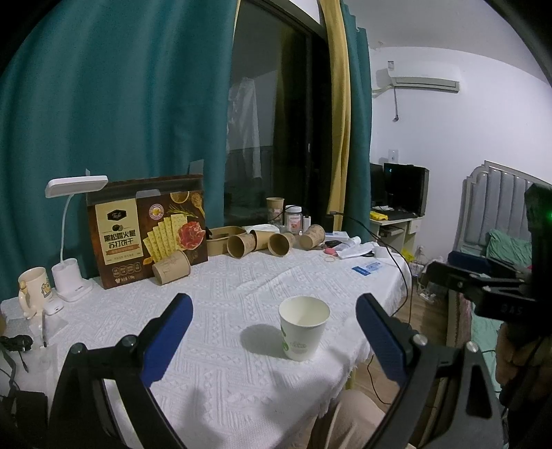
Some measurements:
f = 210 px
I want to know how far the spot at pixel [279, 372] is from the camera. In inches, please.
10.2 in.

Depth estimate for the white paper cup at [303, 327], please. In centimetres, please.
24.7 cm.

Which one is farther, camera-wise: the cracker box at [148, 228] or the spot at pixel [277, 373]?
The cracker box at [148, 228].

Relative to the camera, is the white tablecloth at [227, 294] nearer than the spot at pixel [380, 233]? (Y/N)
Y.

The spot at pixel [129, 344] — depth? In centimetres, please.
6.3 cm.

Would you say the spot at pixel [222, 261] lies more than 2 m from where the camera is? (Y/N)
N.

